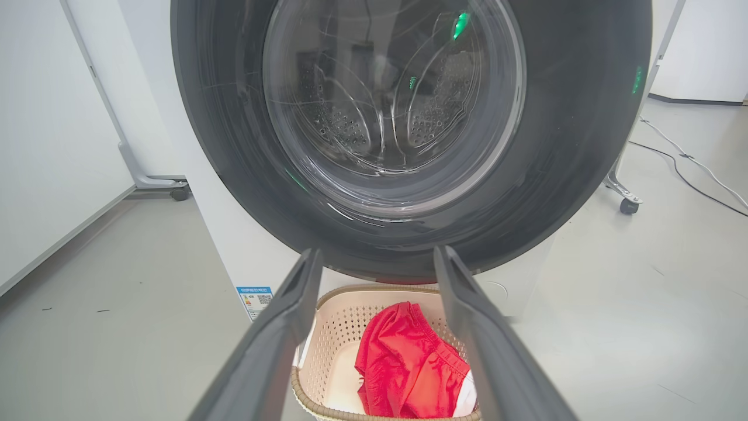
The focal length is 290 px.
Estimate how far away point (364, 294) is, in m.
0.500
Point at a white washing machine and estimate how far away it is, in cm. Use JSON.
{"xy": [393, 127], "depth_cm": 41.0}
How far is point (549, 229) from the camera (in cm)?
33.2
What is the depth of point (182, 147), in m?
0.380
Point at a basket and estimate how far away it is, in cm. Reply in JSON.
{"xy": [325, 376], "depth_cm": 47.0}
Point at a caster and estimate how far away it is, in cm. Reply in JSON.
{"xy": [629, 206], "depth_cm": 93.2}
